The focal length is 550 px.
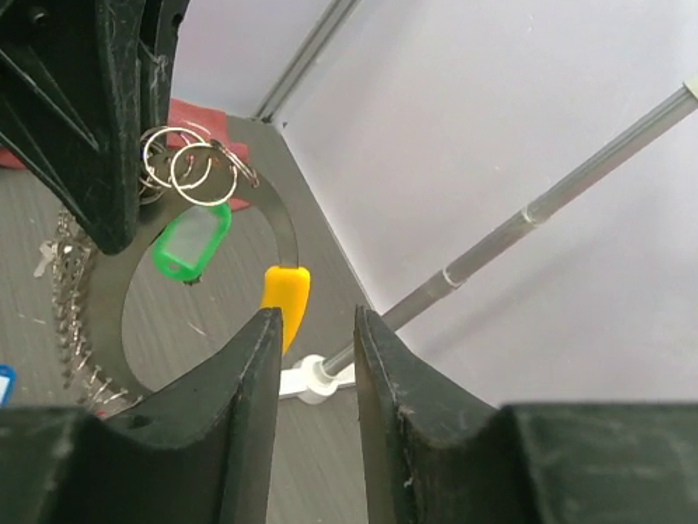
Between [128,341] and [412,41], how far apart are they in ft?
2.021

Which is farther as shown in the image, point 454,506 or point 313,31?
point 313,31

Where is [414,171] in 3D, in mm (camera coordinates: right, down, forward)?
(101, -141, 863)

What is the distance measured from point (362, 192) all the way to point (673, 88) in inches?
18.40

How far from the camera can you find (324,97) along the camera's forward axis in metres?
0.998

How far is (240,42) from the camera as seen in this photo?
92.3 cm

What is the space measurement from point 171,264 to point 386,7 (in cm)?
82.1

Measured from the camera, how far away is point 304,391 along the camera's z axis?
66.9 cm

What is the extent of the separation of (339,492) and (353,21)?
2.461 feet

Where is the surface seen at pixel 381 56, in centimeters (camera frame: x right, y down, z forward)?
(5.4, -33.9, 90.6)

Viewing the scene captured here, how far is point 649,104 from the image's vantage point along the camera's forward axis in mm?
643

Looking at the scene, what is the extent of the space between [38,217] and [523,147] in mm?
609

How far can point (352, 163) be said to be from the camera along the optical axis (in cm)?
95.1

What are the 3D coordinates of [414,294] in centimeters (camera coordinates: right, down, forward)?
(6.8, 3.4, 58.2)

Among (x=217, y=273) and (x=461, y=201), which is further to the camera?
(x=461, y=201)

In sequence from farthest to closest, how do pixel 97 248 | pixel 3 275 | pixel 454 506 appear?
pixel 3 275
pixel 97 248
pixel 454 506

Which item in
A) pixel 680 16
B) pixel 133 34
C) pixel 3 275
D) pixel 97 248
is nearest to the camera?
pixel 133 34

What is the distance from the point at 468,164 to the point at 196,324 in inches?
17.32

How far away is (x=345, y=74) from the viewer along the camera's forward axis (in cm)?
96.2

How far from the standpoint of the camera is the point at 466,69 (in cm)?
80.0

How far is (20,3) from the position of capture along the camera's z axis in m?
0.160

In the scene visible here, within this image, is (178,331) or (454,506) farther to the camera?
(178,331)

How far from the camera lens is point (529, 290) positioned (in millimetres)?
744
